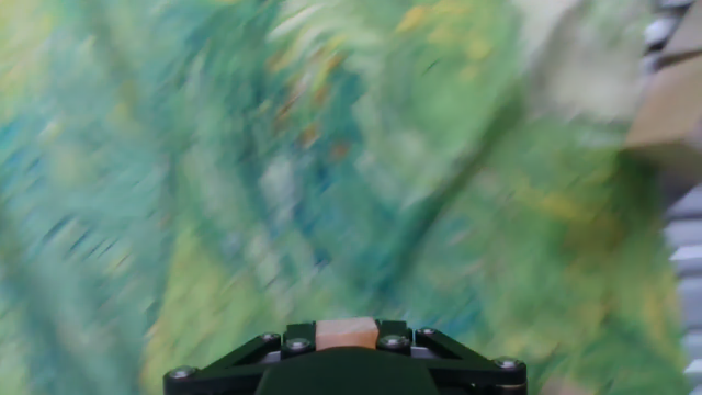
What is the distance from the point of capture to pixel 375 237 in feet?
1.05

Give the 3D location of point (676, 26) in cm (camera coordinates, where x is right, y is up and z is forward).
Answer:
(21.4, 11.1, 33.0)

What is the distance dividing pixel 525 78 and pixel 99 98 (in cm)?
27.2

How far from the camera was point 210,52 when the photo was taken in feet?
1.03

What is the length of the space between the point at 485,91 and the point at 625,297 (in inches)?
6.55

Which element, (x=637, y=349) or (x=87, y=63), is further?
(x=637, y=349)

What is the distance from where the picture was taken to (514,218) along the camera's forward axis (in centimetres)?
32.6

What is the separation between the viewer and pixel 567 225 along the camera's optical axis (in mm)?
328

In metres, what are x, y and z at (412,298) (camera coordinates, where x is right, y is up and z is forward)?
(0.038, -0.069, 0.323)

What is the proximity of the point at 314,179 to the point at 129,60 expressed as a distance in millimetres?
136

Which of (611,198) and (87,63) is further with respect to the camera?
(611,198)

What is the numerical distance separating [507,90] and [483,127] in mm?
29

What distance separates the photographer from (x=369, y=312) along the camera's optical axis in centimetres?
32.1

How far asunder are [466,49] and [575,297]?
0.584 ft

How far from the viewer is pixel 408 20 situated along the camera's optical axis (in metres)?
0.32

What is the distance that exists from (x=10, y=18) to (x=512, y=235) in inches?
13.63

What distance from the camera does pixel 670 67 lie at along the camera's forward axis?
1.033 ft

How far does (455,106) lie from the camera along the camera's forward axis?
32.1 centimetres

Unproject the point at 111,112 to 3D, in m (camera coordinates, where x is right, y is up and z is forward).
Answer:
(-0.152, 0.050, 0.310)

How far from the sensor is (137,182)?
0.31m
